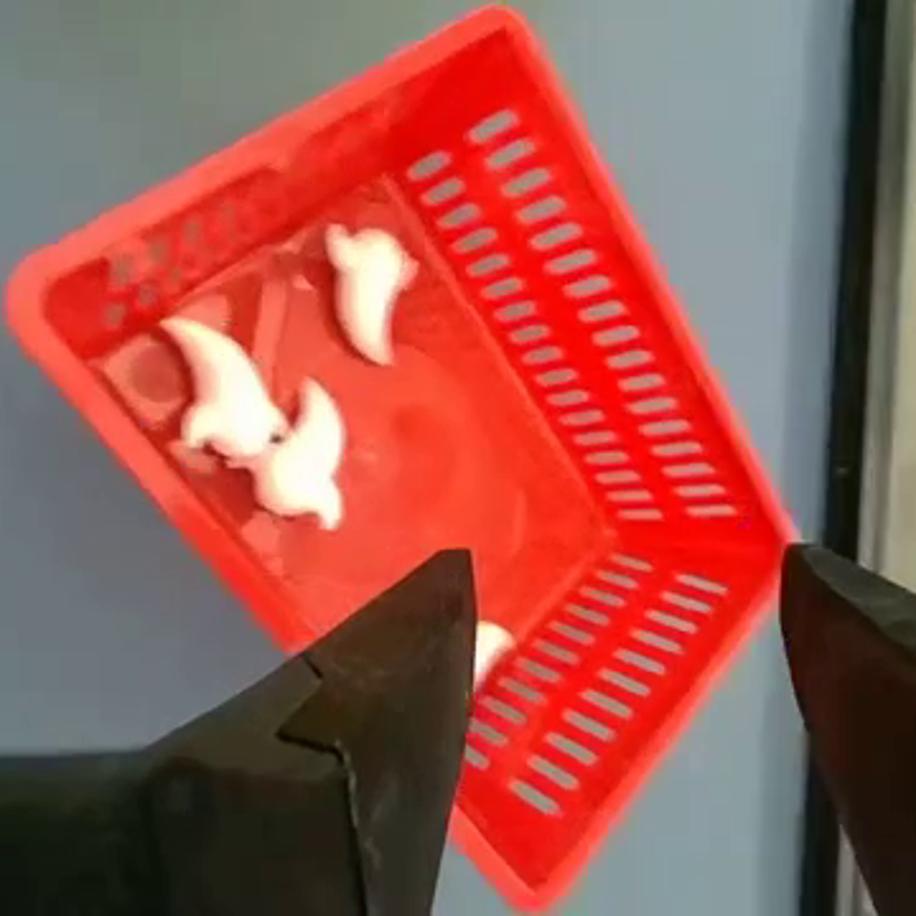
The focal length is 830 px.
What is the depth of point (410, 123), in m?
0.18
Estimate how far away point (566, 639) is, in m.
0.23
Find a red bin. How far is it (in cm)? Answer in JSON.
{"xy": [400, 405], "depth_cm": 20.9}
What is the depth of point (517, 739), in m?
0.20
